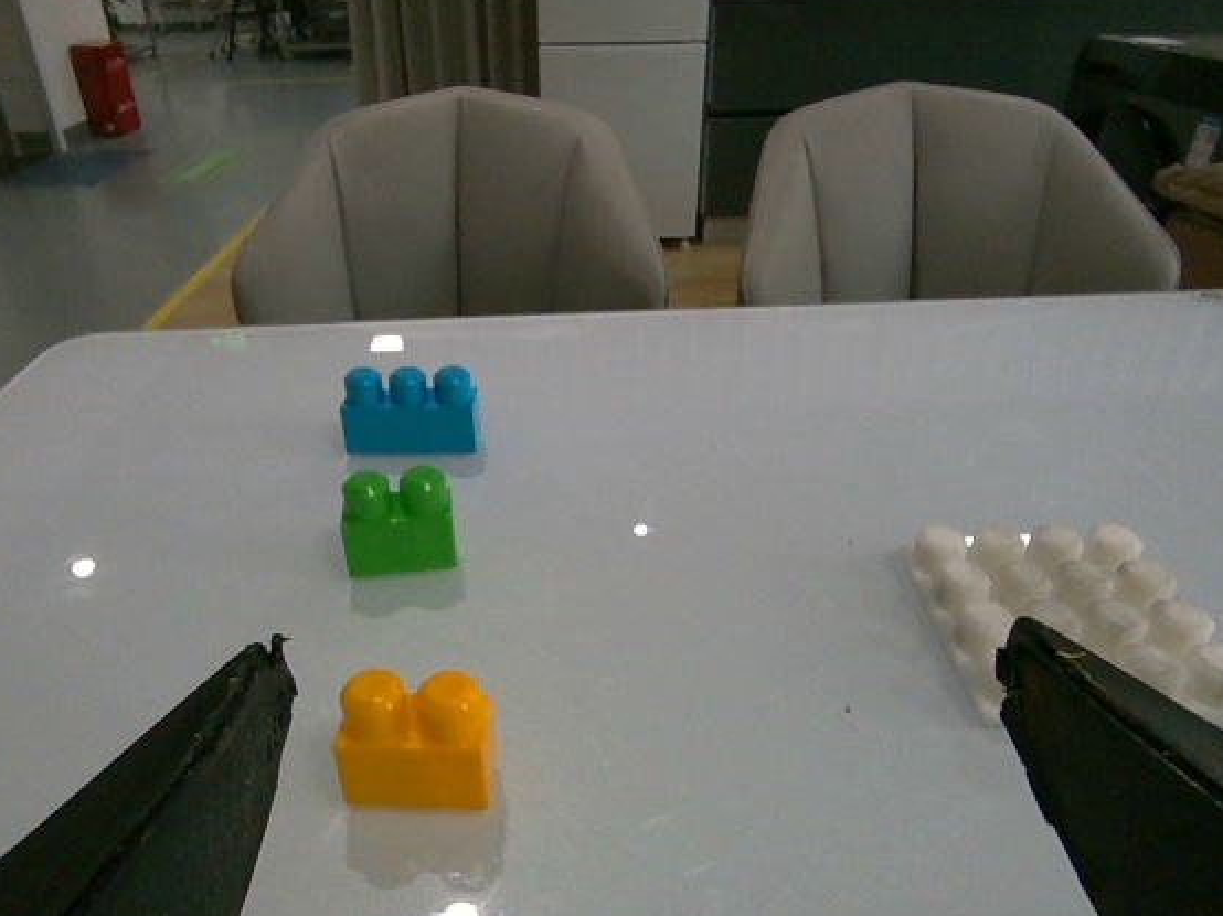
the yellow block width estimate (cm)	6.6
